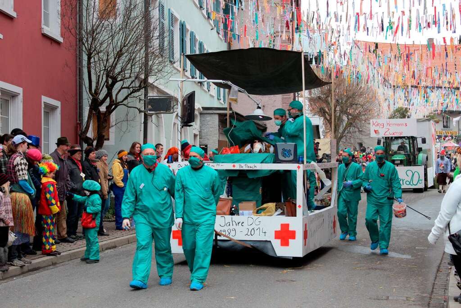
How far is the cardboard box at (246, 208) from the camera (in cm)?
996.1
